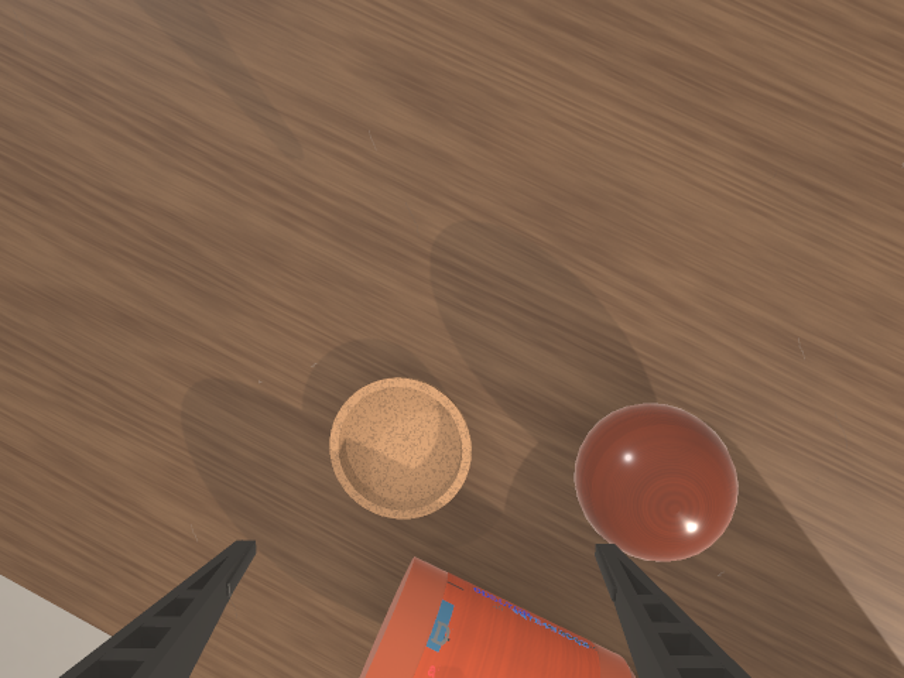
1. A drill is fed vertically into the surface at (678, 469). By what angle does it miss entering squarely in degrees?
24
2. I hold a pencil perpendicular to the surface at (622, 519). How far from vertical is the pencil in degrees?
36
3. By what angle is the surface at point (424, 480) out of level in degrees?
0
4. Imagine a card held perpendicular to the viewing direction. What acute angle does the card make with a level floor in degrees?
8
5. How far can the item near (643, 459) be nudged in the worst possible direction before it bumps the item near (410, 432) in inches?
1.7
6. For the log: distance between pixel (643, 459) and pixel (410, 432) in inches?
3.9
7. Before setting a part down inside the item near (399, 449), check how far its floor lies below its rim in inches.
0.3
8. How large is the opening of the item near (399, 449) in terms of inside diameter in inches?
2.1
